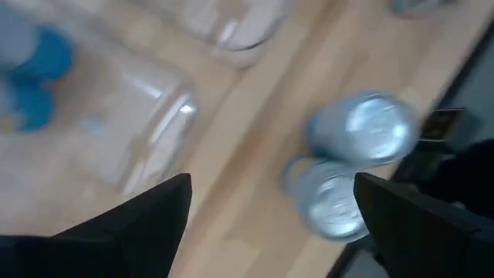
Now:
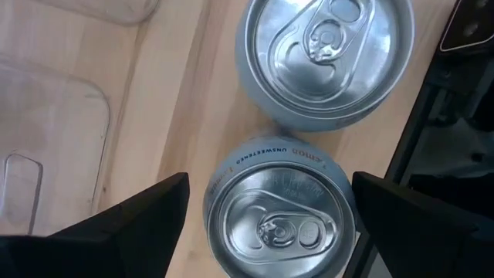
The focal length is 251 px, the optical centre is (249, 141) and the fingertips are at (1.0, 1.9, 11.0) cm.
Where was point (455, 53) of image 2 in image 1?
[426, 143]
